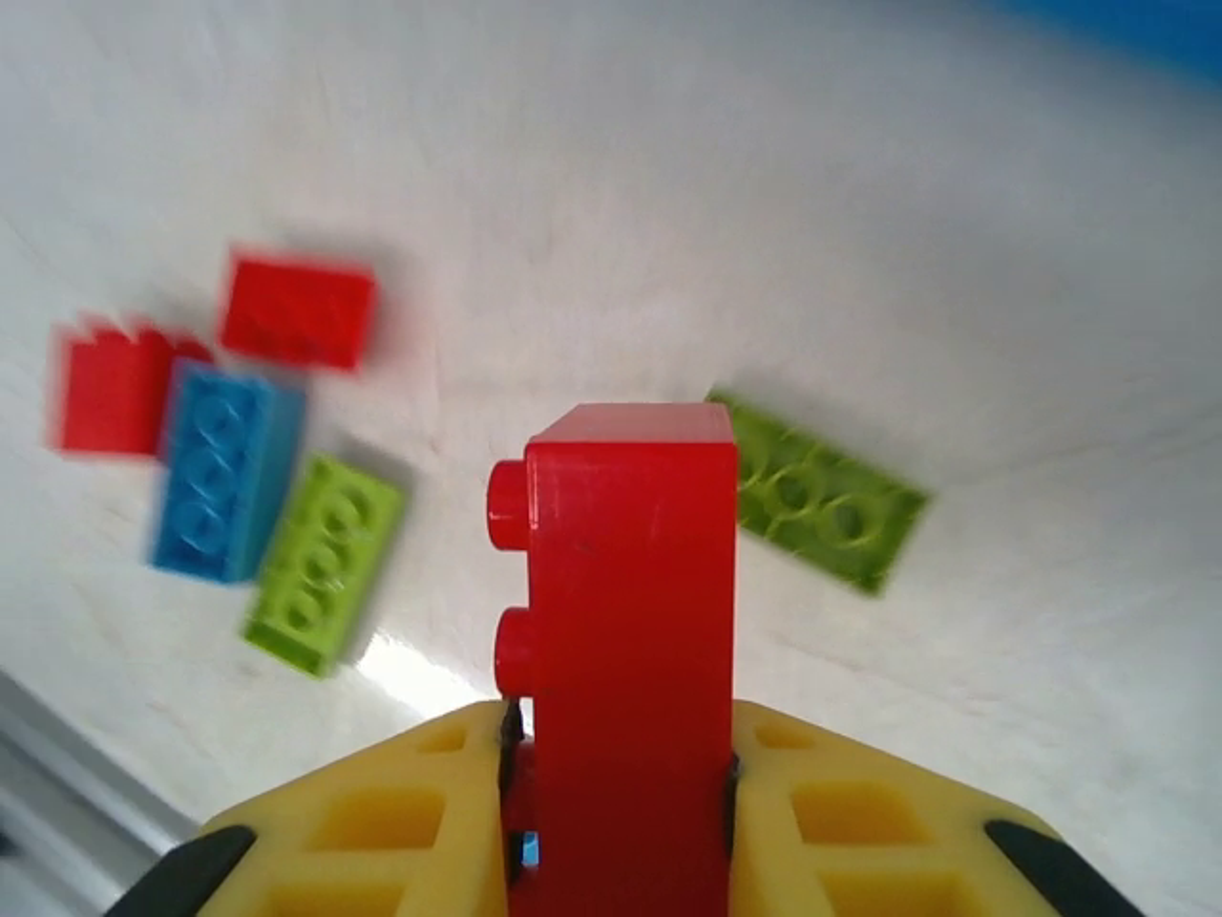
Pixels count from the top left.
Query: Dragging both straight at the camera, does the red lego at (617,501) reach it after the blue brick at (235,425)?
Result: no
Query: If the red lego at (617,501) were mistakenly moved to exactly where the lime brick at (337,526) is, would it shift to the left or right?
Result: left
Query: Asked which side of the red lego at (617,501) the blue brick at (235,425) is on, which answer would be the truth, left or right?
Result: left
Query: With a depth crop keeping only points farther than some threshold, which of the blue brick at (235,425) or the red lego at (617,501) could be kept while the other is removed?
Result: the blue brick
